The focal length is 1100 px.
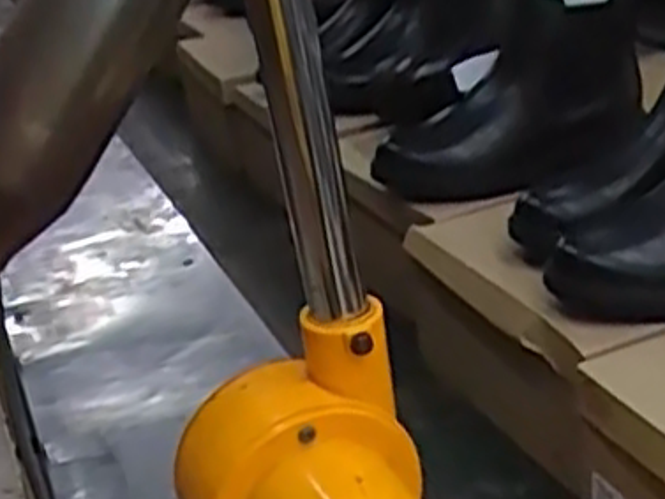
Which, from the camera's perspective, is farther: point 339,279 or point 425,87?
point 425,87

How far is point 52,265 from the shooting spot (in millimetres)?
1384

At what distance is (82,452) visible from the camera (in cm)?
92.6

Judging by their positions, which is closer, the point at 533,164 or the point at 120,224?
the point at 533,164

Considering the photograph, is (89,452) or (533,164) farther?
(533,164)

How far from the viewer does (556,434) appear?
80.4 cm

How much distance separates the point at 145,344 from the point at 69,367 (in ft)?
0.256

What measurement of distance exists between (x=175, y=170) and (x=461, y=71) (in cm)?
63.3

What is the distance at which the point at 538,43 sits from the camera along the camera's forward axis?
3.321 ft

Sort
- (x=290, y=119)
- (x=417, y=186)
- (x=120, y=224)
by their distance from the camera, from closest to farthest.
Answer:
(x=290, y=119) < (x=417, y=186) < (x=120, y=224)

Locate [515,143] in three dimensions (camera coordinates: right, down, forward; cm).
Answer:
(17.3, -10.0, 103.2)

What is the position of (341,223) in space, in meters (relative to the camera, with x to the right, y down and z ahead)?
(0.005, -0.014, 0.603)

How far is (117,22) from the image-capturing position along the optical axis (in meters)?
0.481

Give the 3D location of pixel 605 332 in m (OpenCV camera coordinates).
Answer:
(0.190, 0.057, 0.758)

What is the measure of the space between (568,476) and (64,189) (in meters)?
0.446

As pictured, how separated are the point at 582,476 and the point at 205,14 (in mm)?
964

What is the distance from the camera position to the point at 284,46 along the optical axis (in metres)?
0.526

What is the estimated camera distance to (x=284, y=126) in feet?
1.764

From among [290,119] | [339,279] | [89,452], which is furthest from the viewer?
[89,452]

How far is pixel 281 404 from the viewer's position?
22.79 inches

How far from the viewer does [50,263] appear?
1.385 metres

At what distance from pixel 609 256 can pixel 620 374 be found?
0.362 feet

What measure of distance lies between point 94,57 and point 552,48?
627 mm
